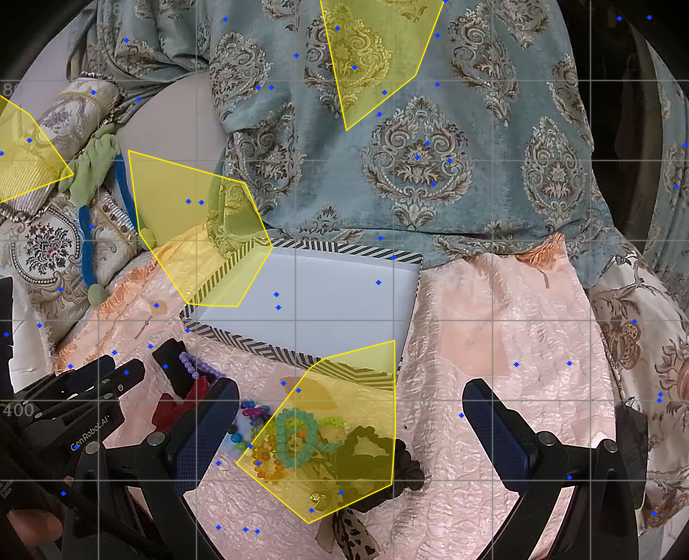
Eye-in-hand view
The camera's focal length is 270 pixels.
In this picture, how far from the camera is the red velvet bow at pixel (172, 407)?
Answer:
~24.4 cm
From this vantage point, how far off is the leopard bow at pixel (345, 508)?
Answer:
~17.2 cm
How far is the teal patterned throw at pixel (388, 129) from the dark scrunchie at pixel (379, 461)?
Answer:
~52.1 cm
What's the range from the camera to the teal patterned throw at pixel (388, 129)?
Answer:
~42.1 cm
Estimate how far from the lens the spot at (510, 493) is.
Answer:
~17.0 cm
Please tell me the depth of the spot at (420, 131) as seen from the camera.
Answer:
~41.1 cm
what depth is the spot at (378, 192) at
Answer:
~47.1 cm
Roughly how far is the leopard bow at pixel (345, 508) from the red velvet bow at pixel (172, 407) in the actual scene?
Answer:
~21.9 cm
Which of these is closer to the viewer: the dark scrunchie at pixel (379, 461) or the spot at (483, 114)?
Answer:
the dark scrunchie at pixel (379, 461)
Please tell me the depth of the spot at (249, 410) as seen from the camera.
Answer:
~23.7 cm
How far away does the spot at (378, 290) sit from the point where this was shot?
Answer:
~40.6 cm
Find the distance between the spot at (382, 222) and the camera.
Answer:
~48.7 cm
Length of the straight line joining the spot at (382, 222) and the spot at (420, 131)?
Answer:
~20.1 cm
